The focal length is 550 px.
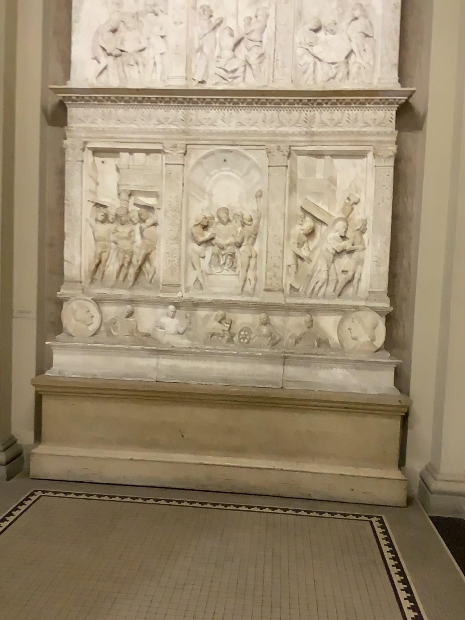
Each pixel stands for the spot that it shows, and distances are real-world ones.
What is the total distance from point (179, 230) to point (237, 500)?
200cm

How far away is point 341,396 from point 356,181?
1.58m

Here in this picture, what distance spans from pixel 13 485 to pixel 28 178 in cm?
225

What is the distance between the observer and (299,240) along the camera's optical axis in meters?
4.10

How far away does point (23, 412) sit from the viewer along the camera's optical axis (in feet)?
14.1

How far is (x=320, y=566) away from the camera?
3060mm

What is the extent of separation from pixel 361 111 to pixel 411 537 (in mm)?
2893

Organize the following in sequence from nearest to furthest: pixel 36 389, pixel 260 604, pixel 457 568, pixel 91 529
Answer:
pixel 260 604
pixel 457 568
pixel 91 529
pixel 36 389

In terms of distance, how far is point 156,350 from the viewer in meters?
4.19

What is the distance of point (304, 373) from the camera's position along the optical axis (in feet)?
13.3

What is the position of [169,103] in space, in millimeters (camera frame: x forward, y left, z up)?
(4068, 466, 1523)

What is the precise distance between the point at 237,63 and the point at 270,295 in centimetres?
171

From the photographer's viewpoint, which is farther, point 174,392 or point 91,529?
point 174,392

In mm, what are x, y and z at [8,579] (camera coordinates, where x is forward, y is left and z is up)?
(2833, 1139, -1365)

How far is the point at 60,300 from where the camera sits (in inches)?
172

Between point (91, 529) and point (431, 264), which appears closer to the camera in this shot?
point (91, 529)

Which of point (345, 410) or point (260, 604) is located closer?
point (260, 604)

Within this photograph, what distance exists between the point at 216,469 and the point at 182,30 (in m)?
3.23

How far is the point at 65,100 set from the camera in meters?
4.15

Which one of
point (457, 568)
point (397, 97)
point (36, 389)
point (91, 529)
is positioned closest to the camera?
point (457, 568)

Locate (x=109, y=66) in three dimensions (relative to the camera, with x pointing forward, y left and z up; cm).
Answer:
(412, 92, 181)

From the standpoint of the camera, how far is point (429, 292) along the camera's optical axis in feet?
13.2

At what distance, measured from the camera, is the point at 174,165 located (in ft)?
13.6
